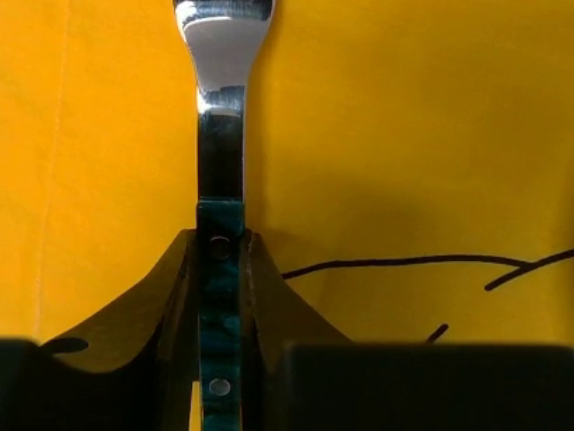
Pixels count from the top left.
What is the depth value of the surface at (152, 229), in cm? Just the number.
16.5
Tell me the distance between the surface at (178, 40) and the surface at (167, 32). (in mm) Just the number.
4
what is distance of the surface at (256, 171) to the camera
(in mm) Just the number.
147
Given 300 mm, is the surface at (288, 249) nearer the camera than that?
yes
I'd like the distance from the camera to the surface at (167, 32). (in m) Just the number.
0.143
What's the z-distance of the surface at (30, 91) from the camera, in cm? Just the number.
16.4
